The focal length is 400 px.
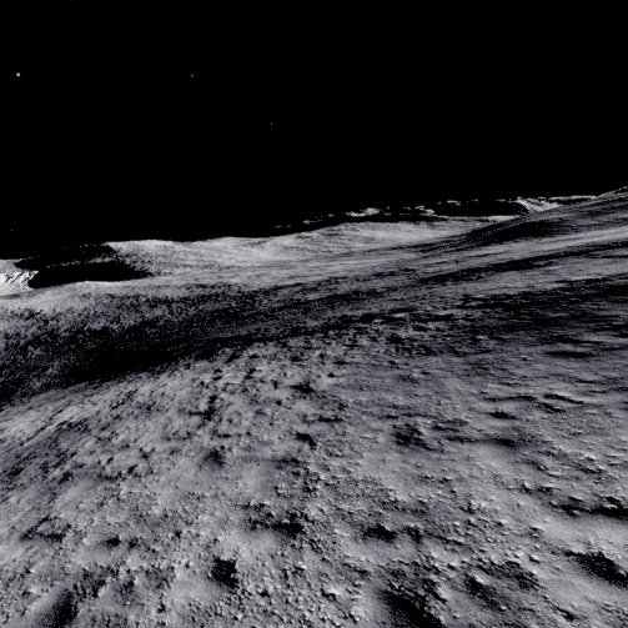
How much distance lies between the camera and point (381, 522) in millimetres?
5305

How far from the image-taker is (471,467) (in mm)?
6252

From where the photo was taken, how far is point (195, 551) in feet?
17.8

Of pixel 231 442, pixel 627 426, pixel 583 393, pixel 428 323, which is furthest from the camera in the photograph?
pixel 428 323

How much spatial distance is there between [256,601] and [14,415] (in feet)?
103

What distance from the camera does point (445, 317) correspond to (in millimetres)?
19605

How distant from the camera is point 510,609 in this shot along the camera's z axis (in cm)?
365

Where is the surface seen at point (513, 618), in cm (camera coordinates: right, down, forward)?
(179, 275, 356)

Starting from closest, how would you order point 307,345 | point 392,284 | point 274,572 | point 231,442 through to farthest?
point 274,572 → point 231,442 → point 307,345 → point 392,284

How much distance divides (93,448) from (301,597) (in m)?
9.49

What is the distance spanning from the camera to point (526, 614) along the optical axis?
3.57m

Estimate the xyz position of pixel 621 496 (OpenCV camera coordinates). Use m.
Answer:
(3.80, 2.27, 4.94)

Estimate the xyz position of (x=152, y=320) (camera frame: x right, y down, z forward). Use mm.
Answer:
(-28024, 1234, 69111)

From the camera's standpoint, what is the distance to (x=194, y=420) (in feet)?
39.9

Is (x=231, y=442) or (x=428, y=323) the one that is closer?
(x=231, y=442)

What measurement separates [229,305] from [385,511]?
61.9 m

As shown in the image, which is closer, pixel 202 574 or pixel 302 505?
pixel 202 574

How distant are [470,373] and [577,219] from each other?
7981 centimetres

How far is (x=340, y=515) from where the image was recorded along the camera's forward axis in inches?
223

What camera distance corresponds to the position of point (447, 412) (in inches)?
341

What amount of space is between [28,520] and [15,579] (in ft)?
7.45

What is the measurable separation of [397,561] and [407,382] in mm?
7109

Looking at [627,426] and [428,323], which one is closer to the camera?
[627,426]
